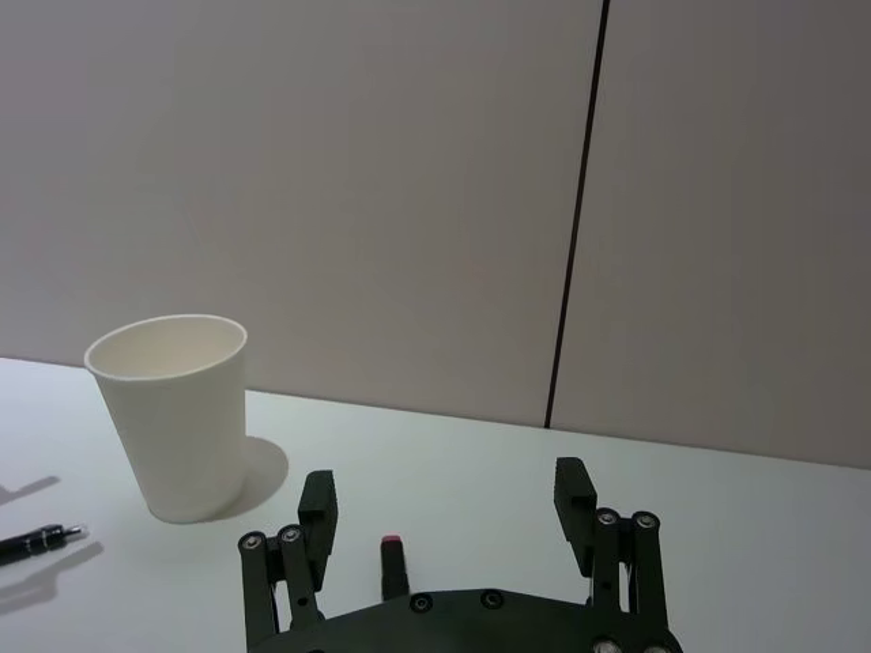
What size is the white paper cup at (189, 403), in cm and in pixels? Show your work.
Real size ≈ 13.2 cm
Edges: (152, 318), (232, 500)
Size in pixels = sqrt((232 - 152)^2 + (500 - 318)^2) = 199 px
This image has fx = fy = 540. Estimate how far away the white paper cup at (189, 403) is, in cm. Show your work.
Distance = focal length * real size / size in pixels = 540 * 13.2 / 199 = 35.8 cm
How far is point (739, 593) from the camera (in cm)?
32.2
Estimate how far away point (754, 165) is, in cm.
34.6
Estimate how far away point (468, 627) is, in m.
0.10
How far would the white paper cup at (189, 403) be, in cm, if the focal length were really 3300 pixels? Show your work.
Distance = focal length * real size / size in pixels = 3300 * 13.2 / 199 = 218.9 cm
